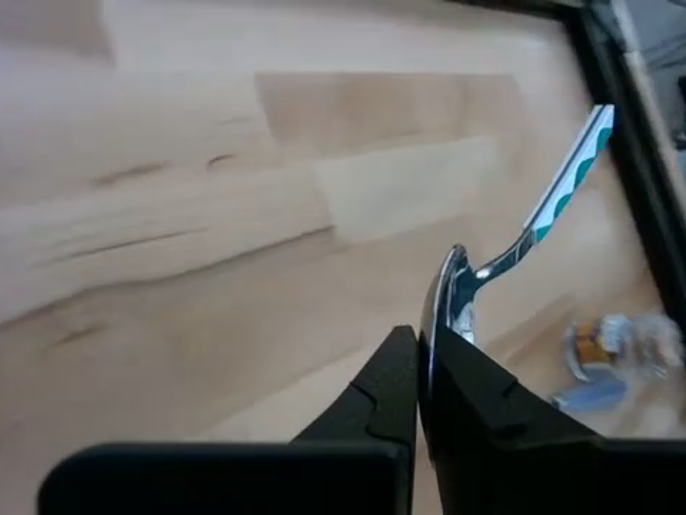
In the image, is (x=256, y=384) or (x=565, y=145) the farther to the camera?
(x=565, y=145)

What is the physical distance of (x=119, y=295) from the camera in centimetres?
15.8

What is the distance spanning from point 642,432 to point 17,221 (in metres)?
0.398

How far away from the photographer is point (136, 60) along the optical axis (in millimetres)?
179

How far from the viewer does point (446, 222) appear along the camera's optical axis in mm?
259

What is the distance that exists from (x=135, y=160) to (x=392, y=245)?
0.120m

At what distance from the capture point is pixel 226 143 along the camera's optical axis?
19.3cm

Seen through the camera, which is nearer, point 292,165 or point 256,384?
point 256,384

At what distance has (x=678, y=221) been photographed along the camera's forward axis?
16.87 inches

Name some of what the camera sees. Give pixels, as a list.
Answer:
- teal-and-white striped handle (562, 176)

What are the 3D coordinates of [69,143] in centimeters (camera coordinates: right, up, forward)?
(-9.1, 3.8, 16.0)

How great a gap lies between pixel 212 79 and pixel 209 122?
20 millimetres

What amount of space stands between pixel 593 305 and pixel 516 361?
0.109 meters

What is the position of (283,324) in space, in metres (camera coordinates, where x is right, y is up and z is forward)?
(-0.024, -0.027, 0.189)

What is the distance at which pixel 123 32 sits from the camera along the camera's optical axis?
0.179m

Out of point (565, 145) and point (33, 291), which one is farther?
point (565, 145)

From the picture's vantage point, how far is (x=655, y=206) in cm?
40.4

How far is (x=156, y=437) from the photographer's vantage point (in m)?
0.154
